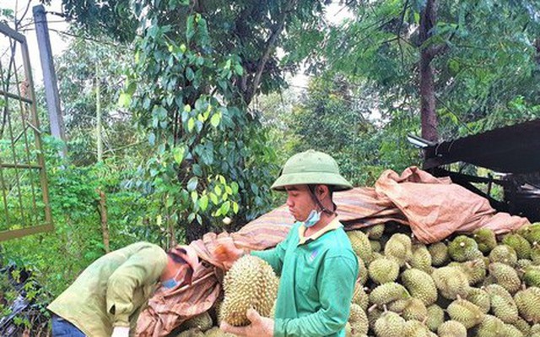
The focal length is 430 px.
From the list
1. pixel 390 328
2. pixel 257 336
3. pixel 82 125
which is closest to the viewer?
pixel 257 336

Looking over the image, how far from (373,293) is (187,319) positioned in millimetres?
1120

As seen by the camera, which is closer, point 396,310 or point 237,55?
point 396,310

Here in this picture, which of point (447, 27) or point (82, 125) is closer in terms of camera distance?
point (447, 27)

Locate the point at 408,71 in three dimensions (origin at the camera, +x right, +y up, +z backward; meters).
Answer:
(2.09, 1.46, -6.52)

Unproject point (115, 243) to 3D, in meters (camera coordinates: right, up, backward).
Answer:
(-1.25, -0.61, -3.50)

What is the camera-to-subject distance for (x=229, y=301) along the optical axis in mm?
1538

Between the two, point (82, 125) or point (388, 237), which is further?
point (82, 125)

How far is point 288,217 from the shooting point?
2.95m

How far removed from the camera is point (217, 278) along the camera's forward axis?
2.49 metres

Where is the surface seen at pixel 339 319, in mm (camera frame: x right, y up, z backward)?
(208, -451, -1291)

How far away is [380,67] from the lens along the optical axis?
222 inches

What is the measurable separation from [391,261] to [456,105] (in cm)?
483

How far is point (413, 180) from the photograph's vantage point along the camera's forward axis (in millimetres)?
3506

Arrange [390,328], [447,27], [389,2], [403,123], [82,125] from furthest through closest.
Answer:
[82,125]
[403,123]
[389,2]
[447,27]
[390,328]

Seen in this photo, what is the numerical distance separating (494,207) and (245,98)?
269 centimetres

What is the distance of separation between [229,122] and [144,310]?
1.50 meters

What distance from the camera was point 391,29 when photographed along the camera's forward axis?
6434 mm

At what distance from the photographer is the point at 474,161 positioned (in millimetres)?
4148

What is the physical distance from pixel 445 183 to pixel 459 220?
1.46 feet

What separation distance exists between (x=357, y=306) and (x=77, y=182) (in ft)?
6.95

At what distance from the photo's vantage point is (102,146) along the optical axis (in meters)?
9.21

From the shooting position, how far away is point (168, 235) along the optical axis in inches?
143
